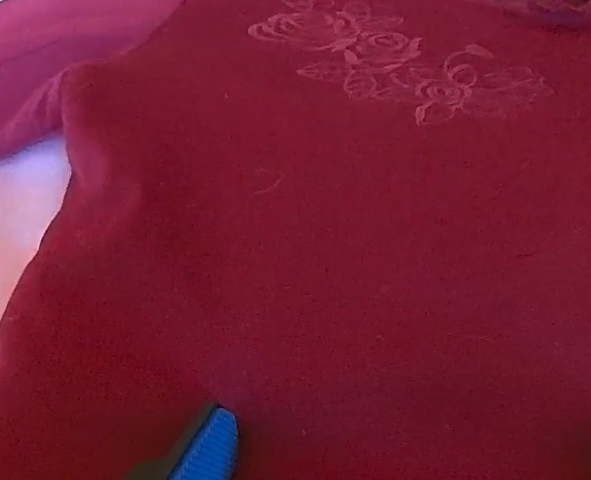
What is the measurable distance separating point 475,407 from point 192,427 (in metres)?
0.059

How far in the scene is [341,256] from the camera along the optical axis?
127 mm

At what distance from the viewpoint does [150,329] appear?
0.116 m

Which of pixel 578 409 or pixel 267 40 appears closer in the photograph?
pixel 578 409

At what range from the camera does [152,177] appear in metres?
0.145

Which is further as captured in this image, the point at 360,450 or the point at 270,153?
the point at 270,153

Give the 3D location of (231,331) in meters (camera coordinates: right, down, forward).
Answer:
(-0.015, 0.020, 0.116)

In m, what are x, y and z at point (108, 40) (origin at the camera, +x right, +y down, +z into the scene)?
(-0.088, -0.089, 0.213)

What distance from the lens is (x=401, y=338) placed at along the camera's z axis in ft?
0.370

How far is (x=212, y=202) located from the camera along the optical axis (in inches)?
5.51

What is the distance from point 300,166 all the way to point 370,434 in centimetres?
7.9

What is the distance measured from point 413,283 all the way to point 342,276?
0.056ft

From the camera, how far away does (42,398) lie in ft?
0.344

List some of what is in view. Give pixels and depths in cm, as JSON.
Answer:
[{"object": "embossed rose motif", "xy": [409, 64], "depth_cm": 18.6}, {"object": "crimson knit sweater", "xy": [426, 237], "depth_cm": 13.0}]

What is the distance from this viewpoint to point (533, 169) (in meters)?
0.150

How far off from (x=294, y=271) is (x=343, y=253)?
0.042 feet

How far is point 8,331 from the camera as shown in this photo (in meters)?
0.116
